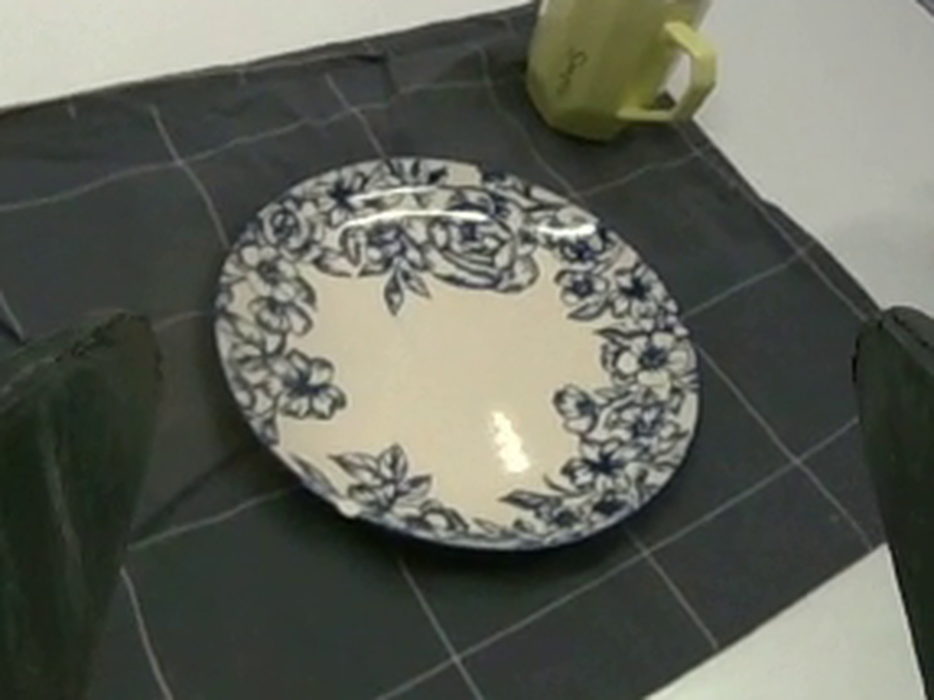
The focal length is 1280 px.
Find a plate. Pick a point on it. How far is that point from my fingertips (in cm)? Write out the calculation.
Where the fingertips would meet: pixel (505, 317), depth ≈ 14.9 cm
Plate: pixel (463, 363), depth ≈ 55.9 cm
Ahead = object depth − fingertip depth = 55.9 − 14.9 = 41.0 cm
Right of the fingertips ≈ -3.5 cm
Down from the fingertips ≈ 6.5 cm
Total distance = √(ahead² + right² + down²) = √(41.0² + (-3.5)² + 6.5²) = 41.7 cm
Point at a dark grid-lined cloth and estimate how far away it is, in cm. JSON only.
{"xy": [320, 682], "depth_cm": 44.1}
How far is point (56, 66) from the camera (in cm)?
62.3
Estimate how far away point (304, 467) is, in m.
0.482
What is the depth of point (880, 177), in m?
0.771
